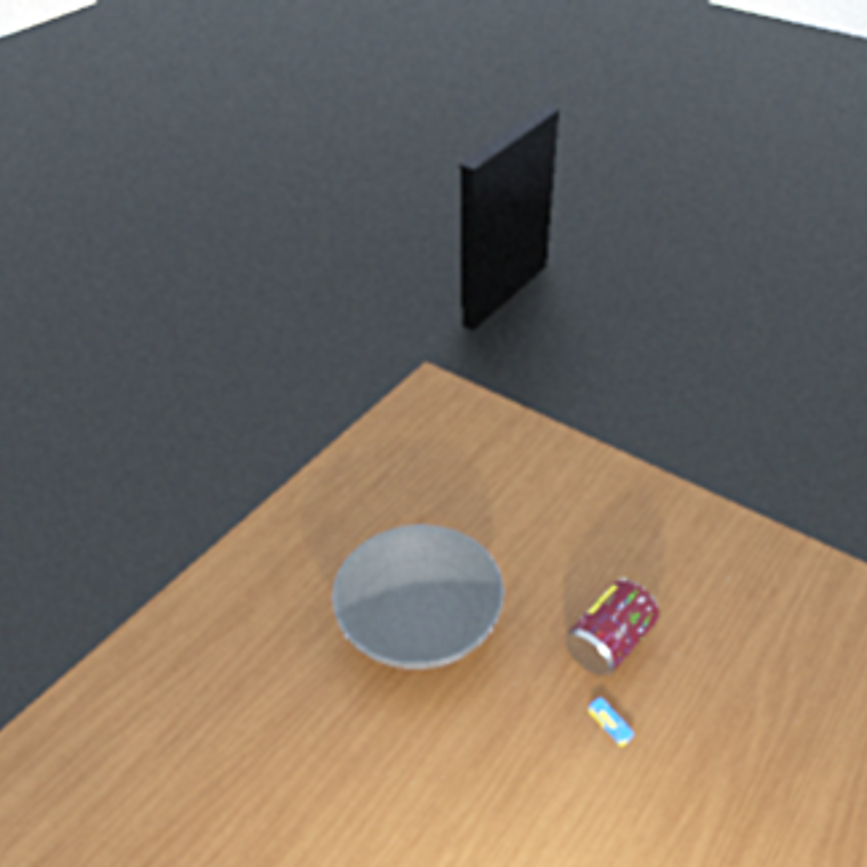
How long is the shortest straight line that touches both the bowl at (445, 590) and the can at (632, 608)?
87 mm
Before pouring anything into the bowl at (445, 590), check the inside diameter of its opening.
213 mm
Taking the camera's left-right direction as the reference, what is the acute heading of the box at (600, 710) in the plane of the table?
56 deg
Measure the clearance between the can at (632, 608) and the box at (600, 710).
29 mm
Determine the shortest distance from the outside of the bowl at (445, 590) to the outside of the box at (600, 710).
149 mm
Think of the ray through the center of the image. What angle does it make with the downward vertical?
46 deg
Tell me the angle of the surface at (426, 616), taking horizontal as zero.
0 deg
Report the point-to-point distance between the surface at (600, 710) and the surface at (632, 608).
131 mm
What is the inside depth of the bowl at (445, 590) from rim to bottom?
61 mm
